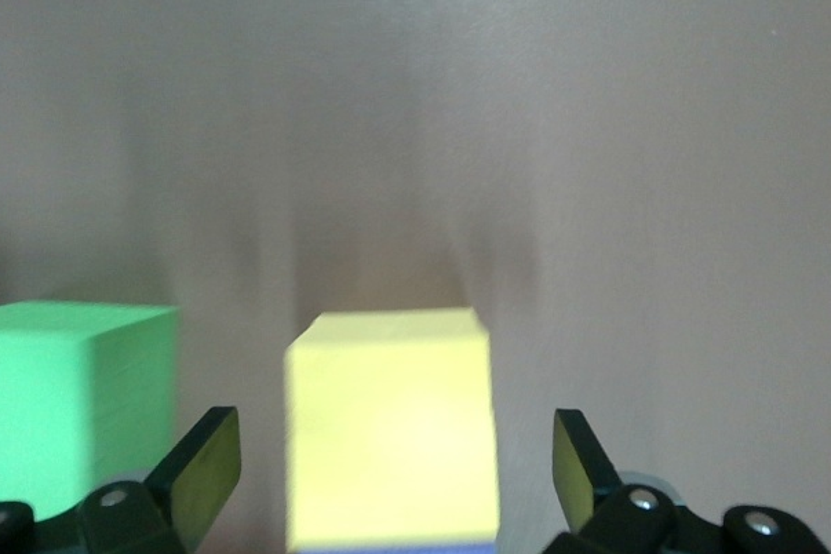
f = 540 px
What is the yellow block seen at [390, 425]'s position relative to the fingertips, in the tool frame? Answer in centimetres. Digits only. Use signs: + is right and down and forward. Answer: [-0.1, -0.8, -0.9]
